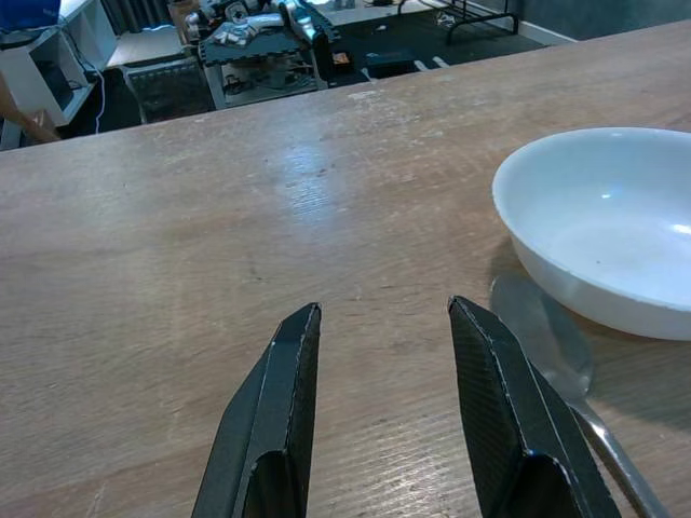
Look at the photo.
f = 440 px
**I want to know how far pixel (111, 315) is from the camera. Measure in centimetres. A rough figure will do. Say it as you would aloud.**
Twenty-five centimetres

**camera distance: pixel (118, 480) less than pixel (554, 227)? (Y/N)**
Y

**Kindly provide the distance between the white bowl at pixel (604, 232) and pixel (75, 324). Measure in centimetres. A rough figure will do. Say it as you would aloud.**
Thirty-one centimetres

